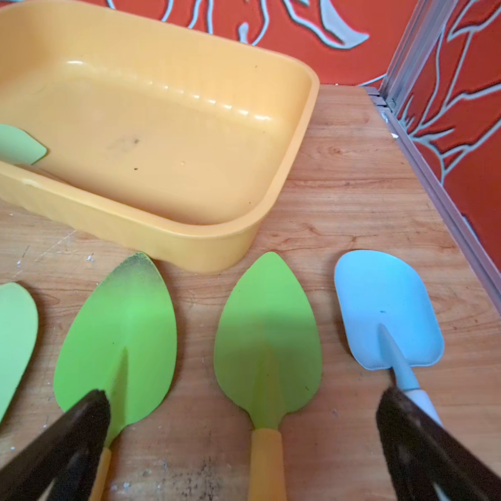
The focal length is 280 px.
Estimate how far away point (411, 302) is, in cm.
21.7
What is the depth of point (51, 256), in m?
0.220
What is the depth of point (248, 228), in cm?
16.3
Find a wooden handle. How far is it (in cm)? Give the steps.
Position in the image: (267, 475)
Edges: (250, 464), (283, 464)
Size in the image = 283 - 250 = 33 px
Physical size ≈ 1.7 cm
Distance from the camera = focal length · physical size / size in the image = 280 · 1.7 / 33 = 14.4 cm
